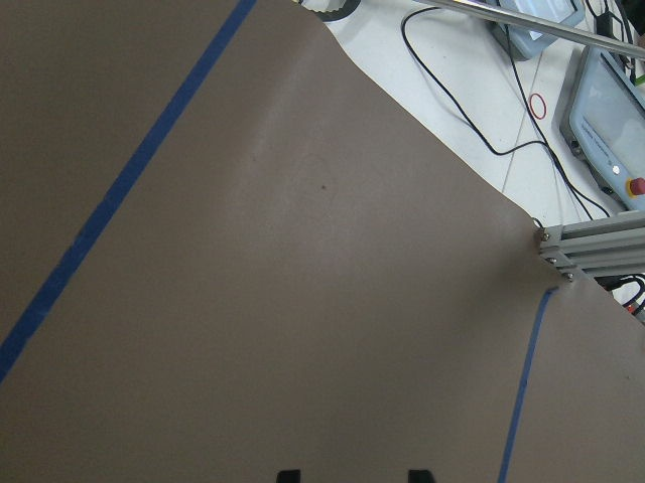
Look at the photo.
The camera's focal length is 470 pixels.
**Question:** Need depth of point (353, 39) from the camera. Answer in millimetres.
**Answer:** Close to 544 millimetres.

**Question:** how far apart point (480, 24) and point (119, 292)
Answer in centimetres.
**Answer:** roughly 63.5 centimetres

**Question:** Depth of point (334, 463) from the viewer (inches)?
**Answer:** 13.2 inches.

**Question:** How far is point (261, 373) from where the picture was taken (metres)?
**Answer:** It's about 0.316 metres away.

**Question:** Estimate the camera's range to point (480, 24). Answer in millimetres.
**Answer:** 678 millimetres, roughly.

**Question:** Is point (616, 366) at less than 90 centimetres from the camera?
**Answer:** Yes.

